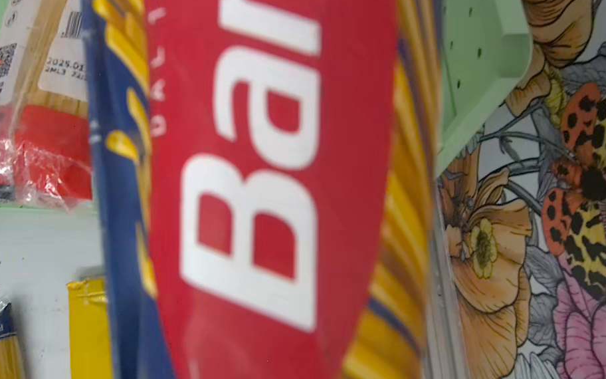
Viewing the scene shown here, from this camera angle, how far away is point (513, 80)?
0.23 meters

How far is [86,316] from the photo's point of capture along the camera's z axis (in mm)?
463

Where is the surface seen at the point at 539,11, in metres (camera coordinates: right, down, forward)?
(0.209, -0.150, 0.419)

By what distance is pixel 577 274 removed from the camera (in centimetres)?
39.0

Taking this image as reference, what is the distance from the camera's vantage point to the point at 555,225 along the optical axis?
412mm

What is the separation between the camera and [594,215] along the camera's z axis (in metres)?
0.37

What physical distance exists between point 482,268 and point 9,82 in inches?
19.35

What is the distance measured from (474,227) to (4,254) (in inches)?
21.82

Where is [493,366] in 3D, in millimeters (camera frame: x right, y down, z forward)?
(199, 175, 515)

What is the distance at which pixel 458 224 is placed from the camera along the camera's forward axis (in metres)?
0.59

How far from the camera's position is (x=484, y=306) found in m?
0.53

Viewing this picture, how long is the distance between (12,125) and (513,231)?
1.458ft

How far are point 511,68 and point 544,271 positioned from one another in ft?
0.85

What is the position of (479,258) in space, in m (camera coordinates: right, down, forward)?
(0.196, 0.072, 0.538)

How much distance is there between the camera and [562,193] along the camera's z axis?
403 millimetres

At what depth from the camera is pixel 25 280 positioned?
0.49 m
